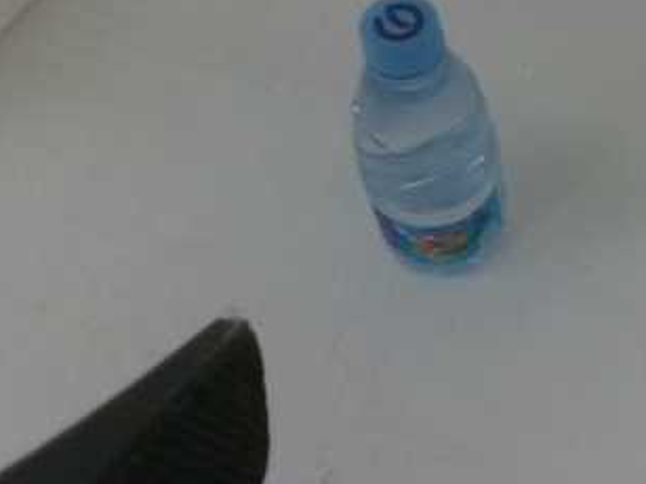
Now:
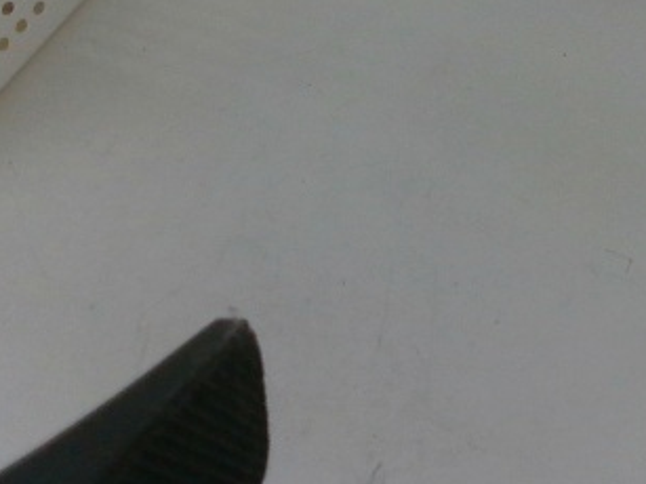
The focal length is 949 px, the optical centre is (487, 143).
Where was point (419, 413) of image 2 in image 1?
[373, 419]
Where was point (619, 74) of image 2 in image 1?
[579, 83]
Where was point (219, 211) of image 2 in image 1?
[173, 213]
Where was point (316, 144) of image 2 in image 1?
[273, 146]
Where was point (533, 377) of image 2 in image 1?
[488, 384]
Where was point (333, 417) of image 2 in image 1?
[285, 423]
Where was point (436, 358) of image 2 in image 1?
[391, 364]
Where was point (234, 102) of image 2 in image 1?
[190, 102]
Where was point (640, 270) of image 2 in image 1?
[597, 277]
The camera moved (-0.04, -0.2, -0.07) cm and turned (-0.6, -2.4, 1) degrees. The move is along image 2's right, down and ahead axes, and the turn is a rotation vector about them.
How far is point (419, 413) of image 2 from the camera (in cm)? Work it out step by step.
Same point in image 1: (373, 419)
Lens distortion: small
Corrected for the turn = (373, 419) rotated by (0.6, 2.4, -1) degrees = (418, 409)
Shift in y = 409 − 413 = -4 px, too small to triangulate
Depth by eye ≈ 44.1 cm
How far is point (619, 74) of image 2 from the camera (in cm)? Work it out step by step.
Same point in image 1: (579, 83)
Lens distortion: small
Corrected for the turn = (579, 83) rotated by (0.6, 2.4, -1) degrees = (618, 71)
Shift in y = 71 − 74 = -3 px, too small to triangulate
Depth by eye ≈ 54.5 cm
